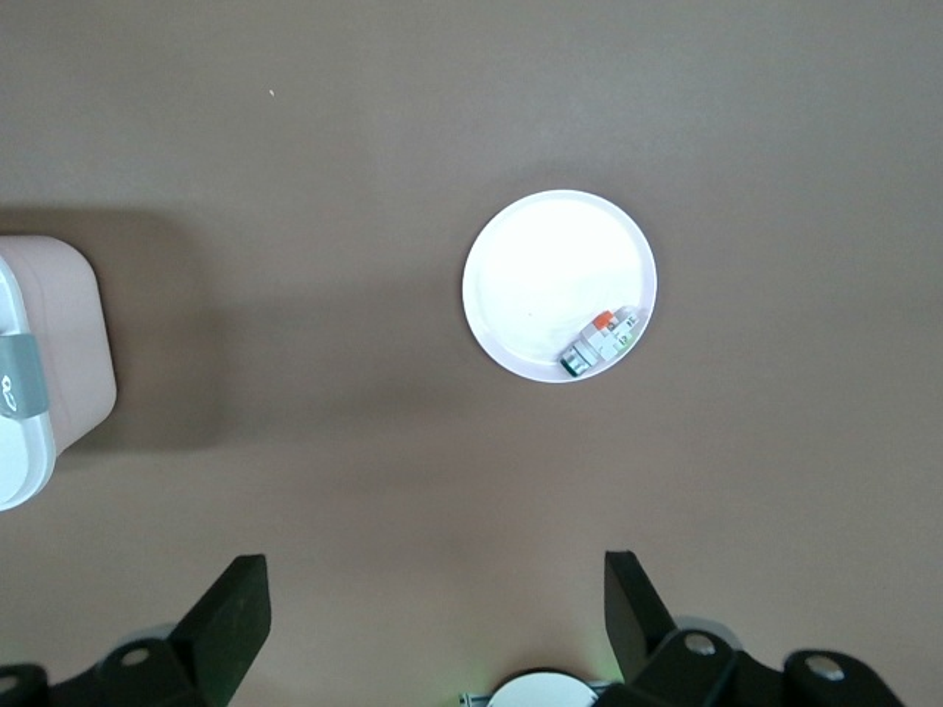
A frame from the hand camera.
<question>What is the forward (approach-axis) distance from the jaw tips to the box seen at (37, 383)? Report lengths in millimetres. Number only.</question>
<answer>277</answer>
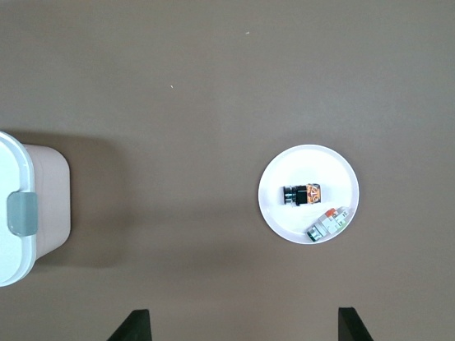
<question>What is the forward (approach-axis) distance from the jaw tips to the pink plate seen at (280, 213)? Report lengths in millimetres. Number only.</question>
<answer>441</answer>
